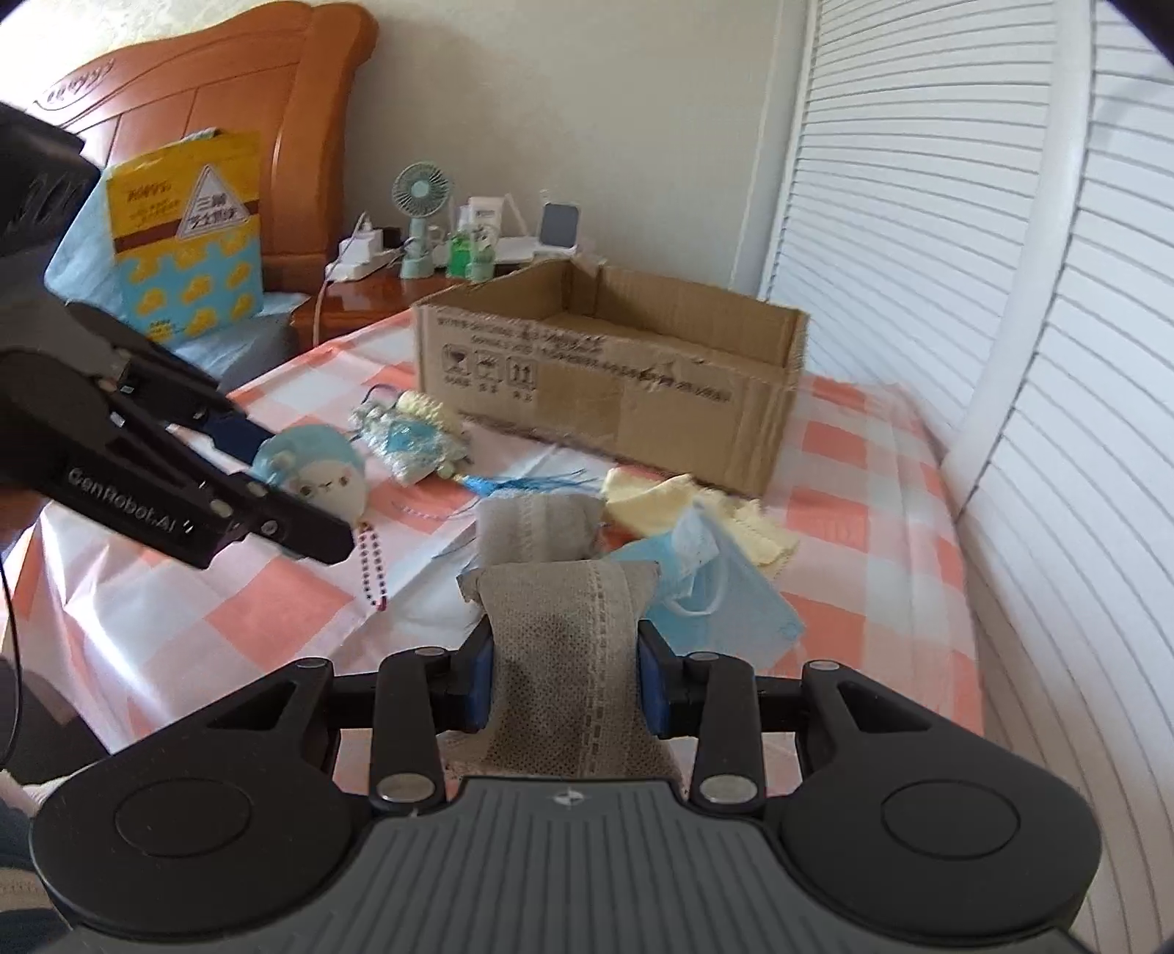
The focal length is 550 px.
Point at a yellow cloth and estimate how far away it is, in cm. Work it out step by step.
Pixel: (642, 505)
Edges: (603, 487), (796, 546)
Size in the image = √((796 - 603)² + (546 - 487)²) = 202 px
Physical size ≈ 11.9 cm
Distance from the camera = focal length · physical size / size in the image = 550 · 11.9 / 202 = 32.4 cm
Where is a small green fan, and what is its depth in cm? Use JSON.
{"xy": [422, 190], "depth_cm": 81.4}
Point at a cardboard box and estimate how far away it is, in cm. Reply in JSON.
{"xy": [670, 376], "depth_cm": 30.1}
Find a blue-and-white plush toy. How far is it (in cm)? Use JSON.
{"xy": [312, 461], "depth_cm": 18.4}
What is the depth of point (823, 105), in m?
0.697
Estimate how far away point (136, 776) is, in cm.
4.4
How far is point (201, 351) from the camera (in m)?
0.648
